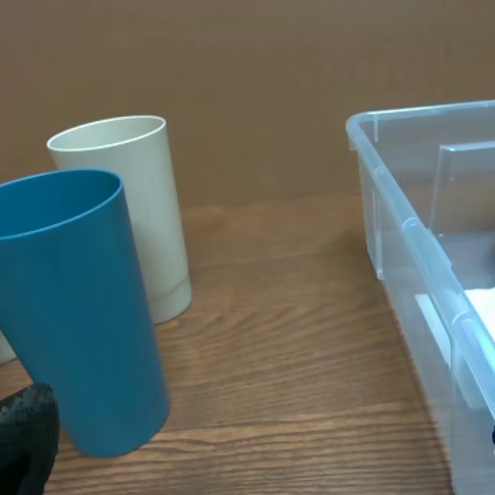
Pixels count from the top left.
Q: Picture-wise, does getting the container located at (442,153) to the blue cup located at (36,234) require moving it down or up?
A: down
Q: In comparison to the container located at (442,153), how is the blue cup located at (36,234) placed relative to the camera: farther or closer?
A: closer
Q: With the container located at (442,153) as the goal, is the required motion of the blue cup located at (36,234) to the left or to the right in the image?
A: right
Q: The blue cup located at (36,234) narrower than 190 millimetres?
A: yes
